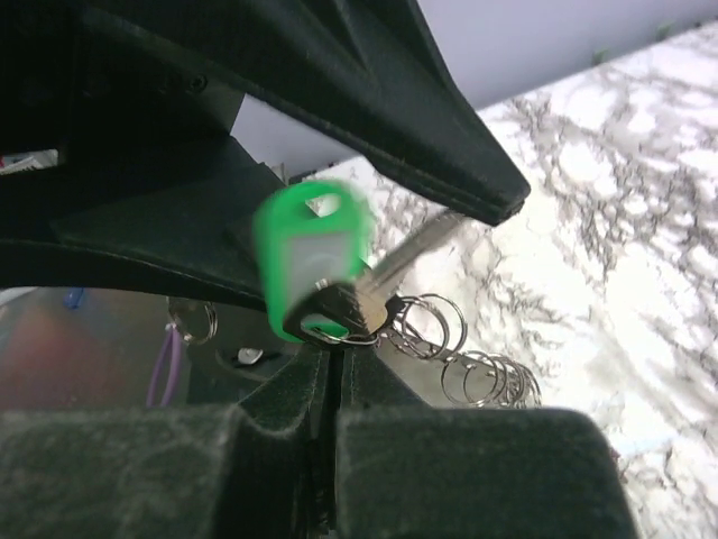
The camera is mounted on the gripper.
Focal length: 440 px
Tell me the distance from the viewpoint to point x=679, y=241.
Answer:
41.4cm
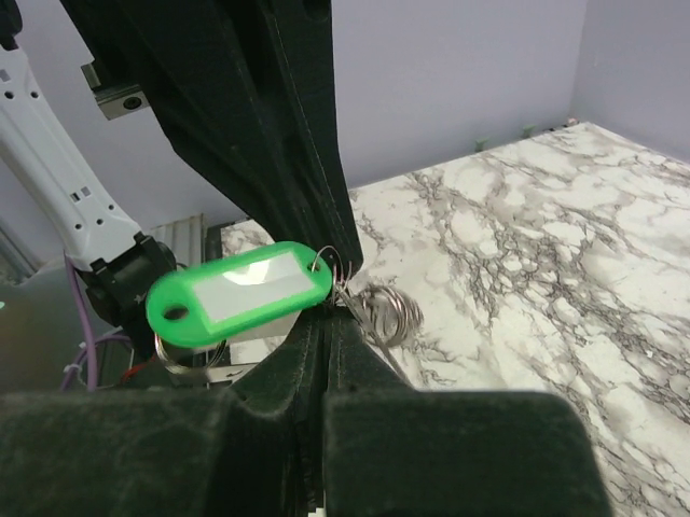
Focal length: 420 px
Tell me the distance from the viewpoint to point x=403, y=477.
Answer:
2.9cm
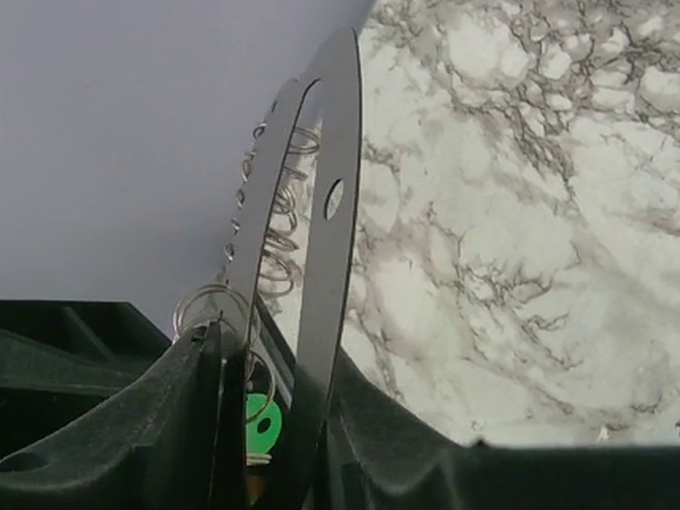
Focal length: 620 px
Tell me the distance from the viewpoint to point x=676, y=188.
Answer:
38.1cm
